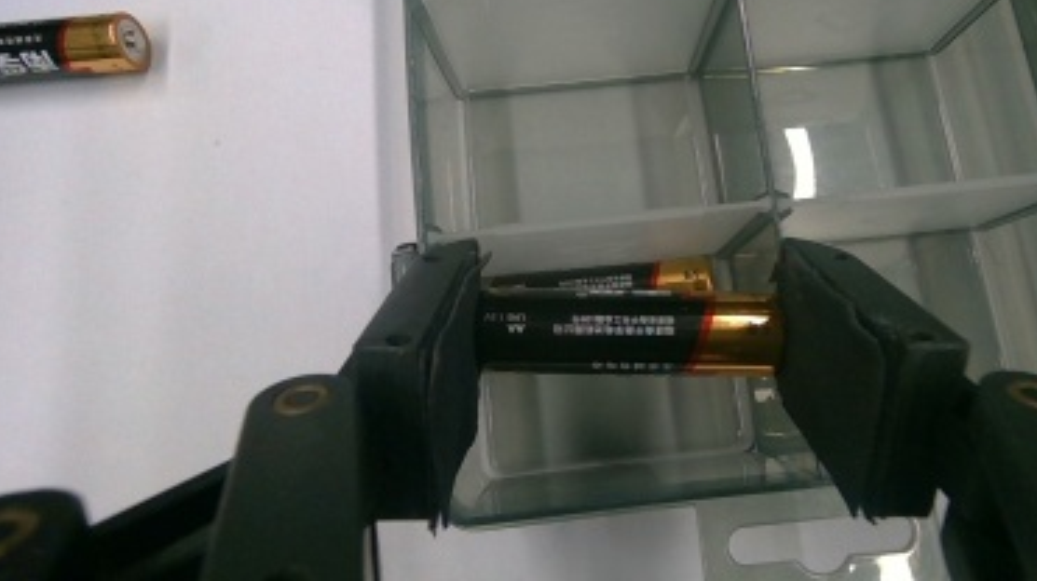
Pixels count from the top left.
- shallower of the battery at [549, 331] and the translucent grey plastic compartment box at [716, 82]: the battery
